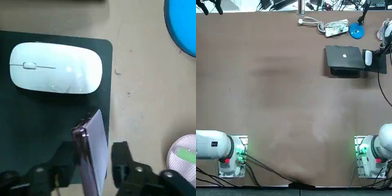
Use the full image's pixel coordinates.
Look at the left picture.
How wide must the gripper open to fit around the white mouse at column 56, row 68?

57 mm

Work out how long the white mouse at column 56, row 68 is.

110 mm

